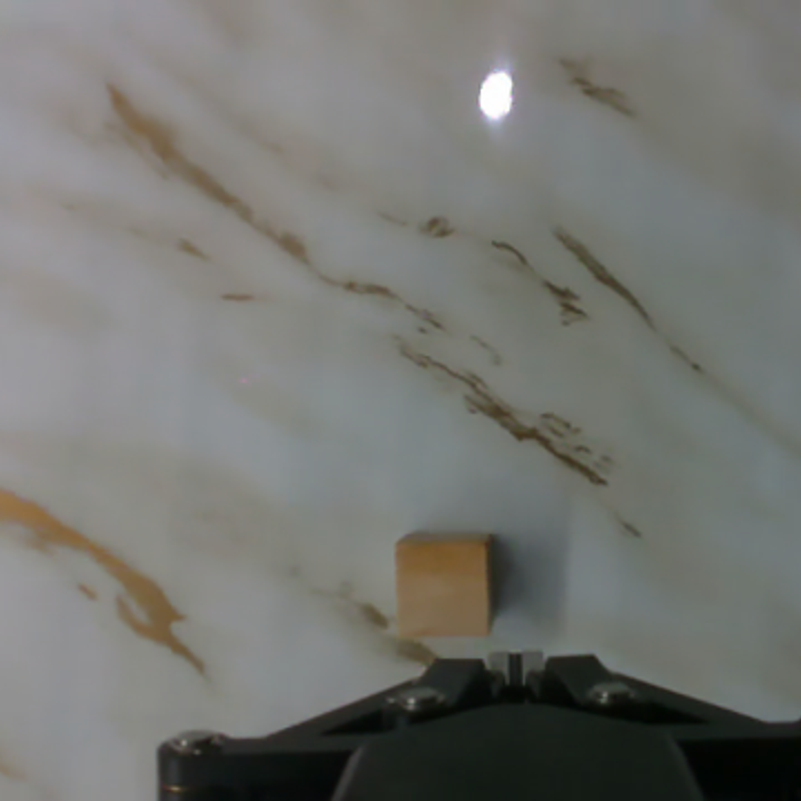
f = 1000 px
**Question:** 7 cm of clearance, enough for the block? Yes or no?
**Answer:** Yes

